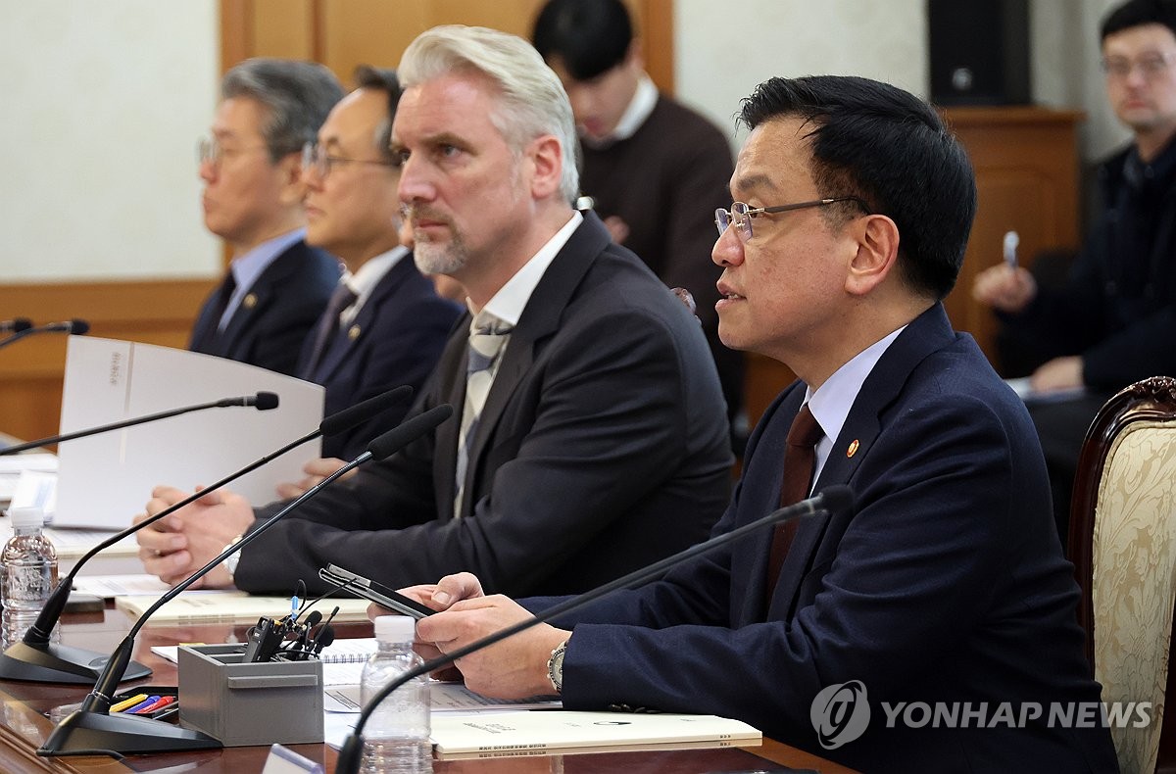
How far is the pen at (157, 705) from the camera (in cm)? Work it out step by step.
Edge pixels: (136, 713), (172, 696)
Physical span parallel to the image plane ≈ 3.3 cm
Span in pixels = √((172 - 136)² + (713 - 696)²) = 40 px
Focal length ≈ 3600 px
Distance = focal length · physical span / span in pixels = 3600 · 3.3 / 40 = 297.0 cm
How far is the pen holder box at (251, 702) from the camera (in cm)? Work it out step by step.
Edge pixels: (178, 695), (324, 695)
Physical span parallel to the image plane ≈ 11.5 cm
Span in pixels = 324 - 178 = 146 px
Distance = focal length · physical span / span in pixels = 3600 · 11.5 / 146 = 283.6 cm
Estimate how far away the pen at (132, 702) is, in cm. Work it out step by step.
Edge pixels: (110, 710), (150, 694)
Physical span parallel to the image plane ≈ 3.5 cm
Span in pixels = √((150 - 110)² + (710 - 694)²) = 43 px
Distance = focal length · physical span / span in pixels = 3600 · 3.5 / 43 = 293.0 cm
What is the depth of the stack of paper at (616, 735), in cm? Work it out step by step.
Edge pixels: (430, 737), (748, 725)
Physical span parallel to the image plane ≈ 25.2 cm
Span in pixels = √((748 - 430)² + (737 - 725)²) = 318 px
Distance = focal length · physical span / span in pixels = 3600 · 25.2 / 318 = 285.3 cm
